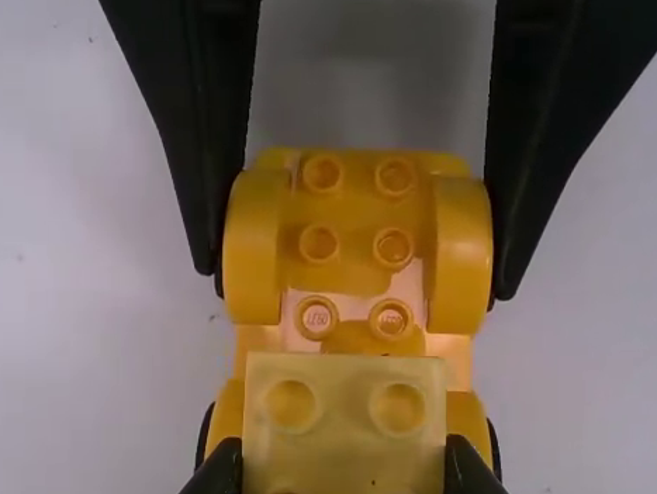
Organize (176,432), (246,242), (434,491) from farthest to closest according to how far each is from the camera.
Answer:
1. (176,432)
2. (246,242)
3. (434,491)

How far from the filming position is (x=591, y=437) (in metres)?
0.133

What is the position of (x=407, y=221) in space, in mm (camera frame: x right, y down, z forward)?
(16, -5, 109)

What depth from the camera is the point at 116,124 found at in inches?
6.02

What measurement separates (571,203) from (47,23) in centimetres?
15.6

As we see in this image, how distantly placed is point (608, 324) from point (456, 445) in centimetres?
7.5

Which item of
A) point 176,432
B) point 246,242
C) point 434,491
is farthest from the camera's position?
point 176,432

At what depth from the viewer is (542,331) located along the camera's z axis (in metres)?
0.139

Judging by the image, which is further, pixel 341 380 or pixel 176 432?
pixel 176 432

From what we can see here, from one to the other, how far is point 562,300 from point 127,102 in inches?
5.07

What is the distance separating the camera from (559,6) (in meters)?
0.090

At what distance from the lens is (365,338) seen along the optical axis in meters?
0.106

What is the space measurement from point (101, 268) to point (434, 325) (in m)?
0.089

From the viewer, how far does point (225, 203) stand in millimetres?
112

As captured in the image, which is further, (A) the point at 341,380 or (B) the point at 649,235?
(B) the point at 649,235

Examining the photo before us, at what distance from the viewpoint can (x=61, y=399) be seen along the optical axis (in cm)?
13.7

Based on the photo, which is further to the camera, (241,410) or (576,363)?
(576,363)

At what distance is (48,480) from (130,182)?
7.9 centimetres

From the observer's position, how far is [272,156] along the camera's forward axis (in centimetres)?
11.8

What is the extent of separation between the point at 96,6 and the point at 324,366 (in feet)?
0.437

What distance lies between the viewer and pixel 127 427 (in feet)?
0.444

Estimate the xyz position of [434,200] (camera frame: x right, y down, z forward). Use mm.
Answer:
(20, -9, 106)

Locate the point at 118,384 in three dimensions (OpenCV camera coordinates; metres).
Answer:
(-0.053, 0.035, 0.138)
